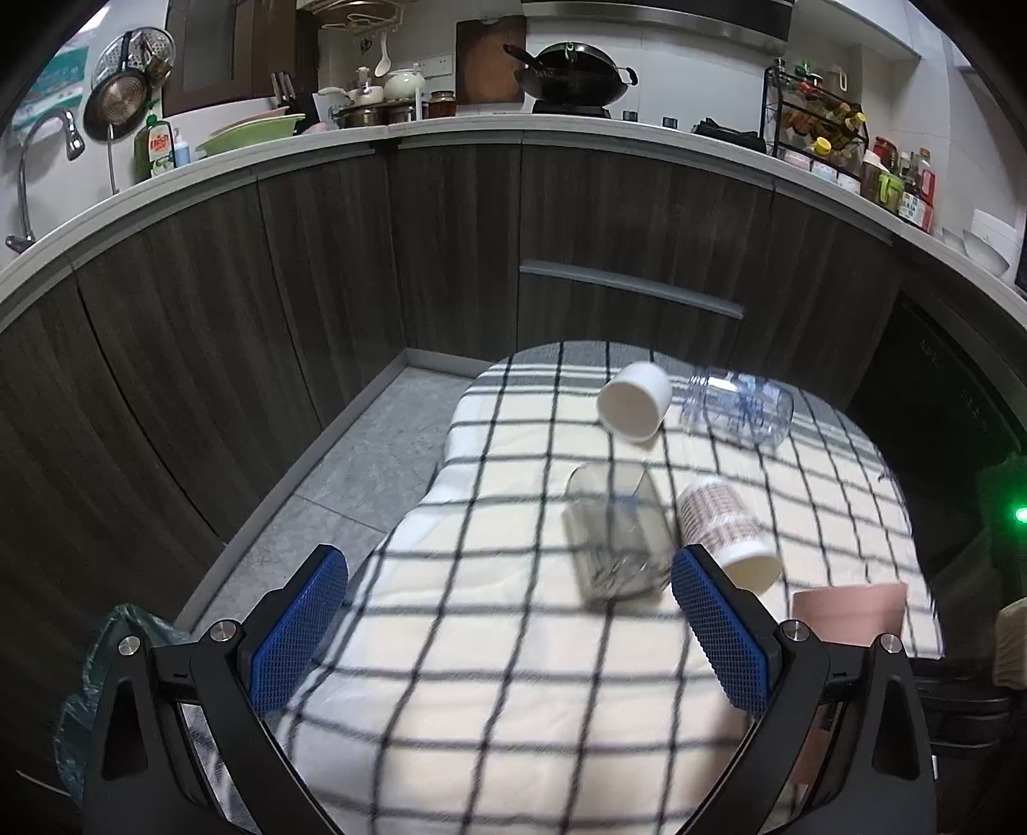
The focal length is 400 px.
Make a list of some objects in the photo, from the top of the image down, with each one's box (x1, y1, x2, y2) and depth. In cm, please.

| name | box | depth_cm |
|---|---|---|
| white paper cup | [597, 362, 672, 443] | 37.1 |
| clear glass cup | [682, 369, 794, 450] | 35.6 |
| clear glass cup | [564, 461, 675, 602] | 24.3 |
| white paper cup | [678, 476, 782, 595] | 25.9 |

